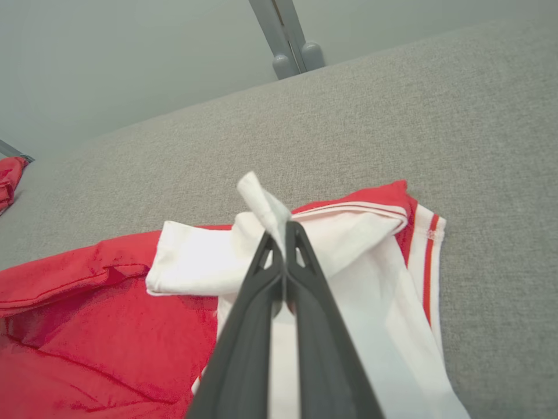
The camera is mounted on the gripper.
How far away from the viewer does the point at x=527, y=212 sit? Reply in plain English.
Measured from the camera, the point at x=527, y=212 is 0.167 m away.

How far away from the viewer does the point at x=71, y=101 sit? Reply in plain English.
Measured from the camera, the point at x=71, y=101 is 0.742 m away.

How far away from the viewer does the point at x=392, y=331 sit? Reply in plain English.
Measured from the camera, the point at x=392, y=331 is 0.152 m away.

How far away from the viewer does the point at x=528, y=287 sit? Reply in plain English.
Measured from the camera, the point at x=528, y=287 is 0.149 m away.

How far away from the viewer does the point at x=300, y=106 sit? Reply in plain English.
Measured from the camera, the point at x=300, y=106 is 0.295 m away.

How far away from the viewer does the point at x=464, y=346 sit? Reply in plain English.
Measured from the camera, the point at x=464, y=346 is 0.148 m away.

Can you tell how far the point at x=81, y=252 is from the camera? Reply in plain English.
The scene depth at the point at x=81, y=252 is 0.230 m.

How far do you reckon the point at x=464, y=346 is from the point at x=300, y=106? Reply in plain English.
The point at x=464, y=346 and the point at x=300, y=106 are 0.242 m apart.

